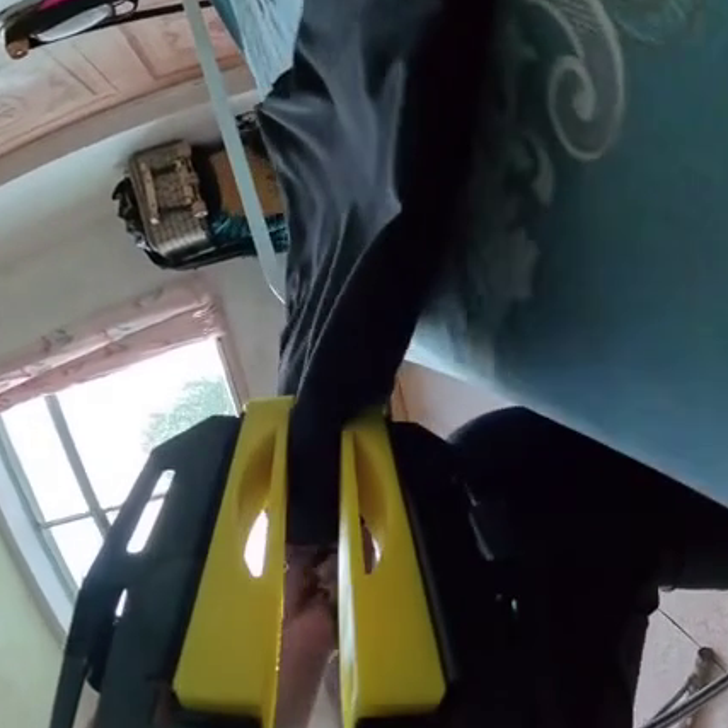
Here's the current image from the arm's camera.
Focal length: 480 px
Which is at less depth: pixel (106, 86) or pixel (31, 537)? Pixel (106, 86)
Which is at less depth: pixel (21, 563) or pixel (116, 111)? Pixel (116, 111)
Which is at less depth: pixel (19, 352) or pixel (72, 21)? Pixel (72, 21)
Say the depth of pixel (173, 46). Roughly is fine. 173 cm
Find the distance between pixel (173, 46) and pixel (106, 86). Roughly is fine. 39 cm
